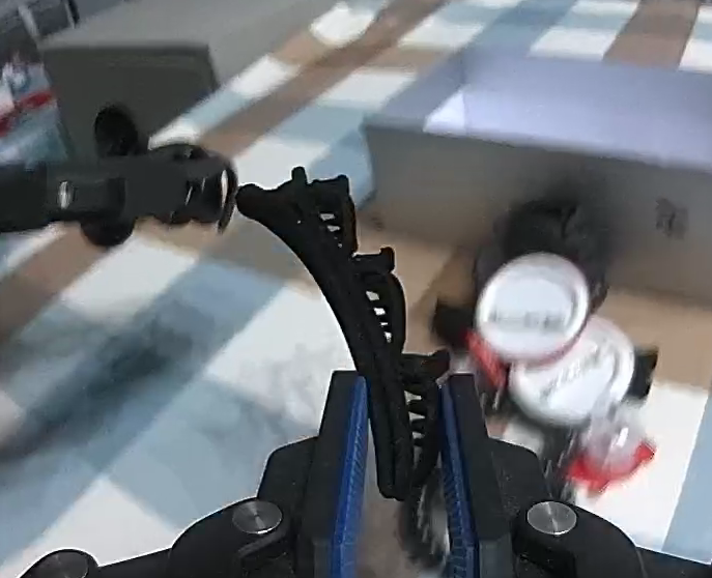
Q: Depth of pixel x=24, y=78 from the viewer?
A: 111.8 centimetres
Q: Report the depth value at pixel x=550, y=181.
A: 24.4 centimetres
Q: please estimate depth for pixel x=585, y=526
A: 7.8 centimetres
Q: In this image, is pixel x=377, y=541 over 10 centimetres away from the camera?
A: yep
